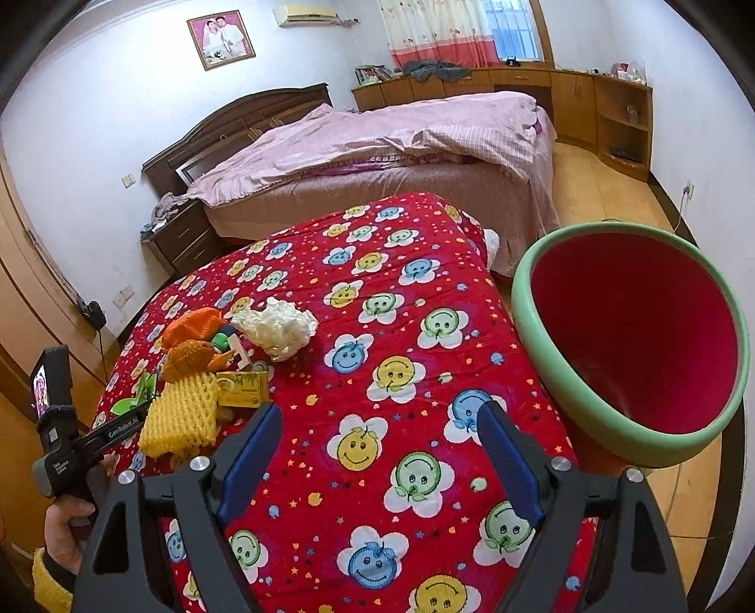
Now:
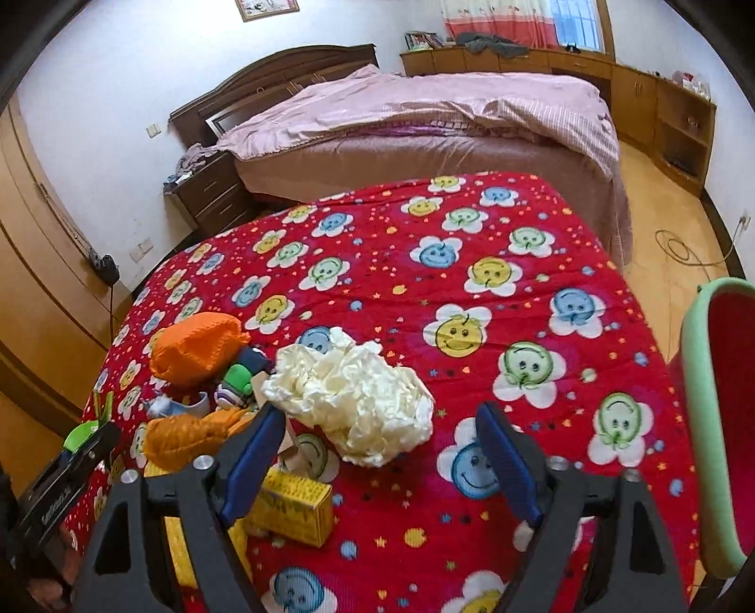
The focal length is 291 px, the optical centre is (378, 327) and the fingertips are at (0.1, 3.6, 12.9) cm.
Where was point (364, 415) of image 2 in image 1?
[278, 327]
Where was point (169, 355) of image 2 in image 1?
[175, 333]
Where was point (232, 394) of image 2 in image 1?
[217, 349]
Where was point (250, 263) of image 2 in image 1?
[225, 283]
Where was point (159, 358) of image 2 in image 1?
[168, 337]
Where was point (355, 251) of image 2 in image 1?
[291, 264]
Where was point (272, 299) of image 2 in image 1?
[240, 300]
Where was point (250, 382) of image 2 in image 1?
[227, 340]
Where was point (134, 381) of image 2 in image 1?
[144, 370]
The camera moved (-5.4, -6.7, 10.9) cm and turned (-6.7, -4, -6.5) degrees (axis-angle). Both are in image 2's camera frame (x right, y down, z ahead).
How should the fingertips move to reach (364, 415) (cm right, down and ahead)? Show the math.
Same point in image 1: (278, 327)
Lens distortion: small
Corrected for the turn = (278, 327) rotated by (6.7, 4, 6.5) degrees = (302, 283)
Disparity in y = 283 − 415 = -132 px
Pixels from centre = 283 − 327 = -44 px
Depth = (focal length × move down − pixels from centre × move ahead) / disparity = (291 × (-6.7) − (-44) × 10.9) / (-132) = (-1949.7 − (-479.6)) / (-132) = -1470.1 / (-132) = 11.1 cm
Right of the camera ≈ -0.6 cm
Down from the camera ≈ 3.5 cm
Offset = (right, down, depth) − fingertips = (-0.6, 3.5, 11.1) − (0.1, 3.6, 12.9) = (-0.7, -0.1, -1.8) cm
Between the fingers? yes
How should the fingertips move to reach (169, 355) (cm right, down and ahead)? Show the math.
Same point in image 1: (175, 333)
Lens distortion: too large to triangulate
Estimated depth ≈ 15.8 cm
Right of the camera ≈ -14.1 cm
Down from the camera ≈ 1.9 cm
Offset = (right, down, depth) − fingertips = (-14.1, 1.9, 15.8) − (0.1, 3.6, 12.9) = (-14.2, -1.7, 2.9) cm
Between the fingers? no
